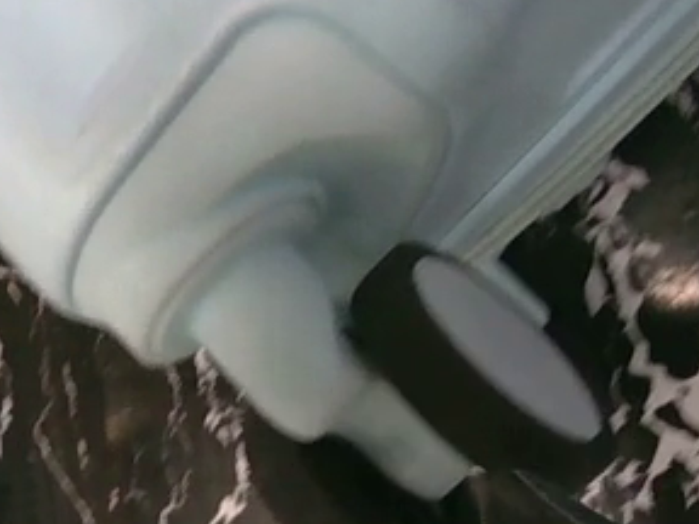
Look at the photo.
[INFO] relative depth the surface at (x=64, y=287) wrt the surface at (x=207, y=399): -25.6 cm
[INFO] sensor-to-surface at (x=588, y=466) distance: 16.8 cm
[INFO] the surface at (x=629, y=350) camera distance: 35.9 cm
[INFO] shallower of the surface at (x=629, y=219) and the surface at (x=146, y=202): The surface at (x=146, y=202)
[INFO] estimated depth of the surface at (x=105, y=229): 15.6 cm
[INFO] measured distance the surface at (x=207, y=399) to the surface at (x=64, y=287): 26.2 cm
